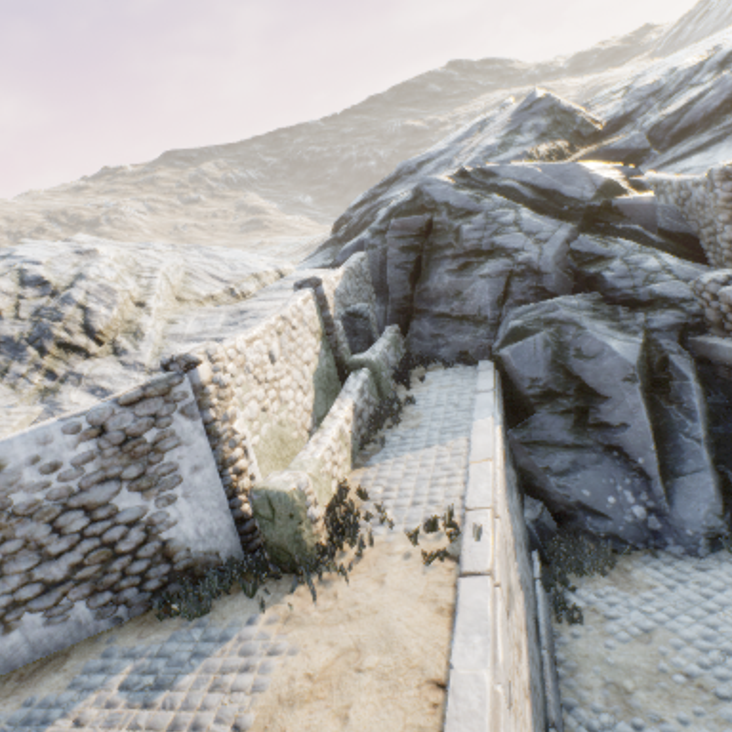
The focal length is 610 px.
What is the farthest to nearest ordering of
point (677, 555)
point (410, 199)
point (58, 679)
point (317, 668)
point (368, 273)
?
point (368, 273) → point (410, 199) → point (677, 555) → point (58, 679) → point (317, 668)

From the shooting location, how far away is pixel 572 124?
22860mm

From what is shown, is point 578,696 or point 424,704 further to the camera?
point 578,696

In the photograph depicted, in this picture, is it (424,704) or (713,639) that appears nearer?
(424,704)

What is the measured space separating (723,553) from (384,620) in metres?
7.98

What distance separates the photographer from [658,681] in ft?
33.4

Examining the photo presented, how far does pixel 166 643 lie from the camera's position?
780cm

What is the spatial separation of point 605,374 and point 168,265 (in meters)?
14.1

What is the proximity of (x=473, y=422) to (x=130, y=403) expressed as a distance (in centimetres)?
633

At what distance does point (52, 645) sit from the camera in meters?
8.10

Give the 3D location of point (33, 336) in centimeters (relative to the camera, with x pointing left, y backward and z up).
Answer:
(813, -1393, 71)

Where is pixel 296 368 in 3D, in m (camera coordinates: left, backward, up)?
(1.42, -11.98, -0.01)

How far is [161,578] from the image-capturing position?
28.1 feet

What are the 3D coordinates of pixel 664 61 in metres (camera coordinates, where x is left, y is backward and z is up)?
(-12.83, -27.24, 13.38)

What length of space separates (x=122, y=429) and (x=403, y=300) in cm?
1089

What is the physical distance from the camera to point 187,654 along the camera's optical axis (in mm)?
7509

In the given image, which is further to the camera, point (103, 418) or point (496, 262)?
point (496, 262)

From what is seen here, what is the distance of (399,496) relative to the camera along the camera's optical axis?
10015 millimetres

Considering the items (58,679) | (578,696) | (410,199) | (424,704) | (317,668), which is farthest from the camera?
(410,199)

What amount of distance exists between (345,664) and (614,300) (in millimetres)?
10277

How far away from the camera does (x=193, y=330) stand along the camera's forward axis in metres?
15.7

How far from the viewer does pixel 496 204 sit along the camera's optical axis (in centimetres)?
1603

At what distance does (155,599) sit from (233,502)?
1.68 m
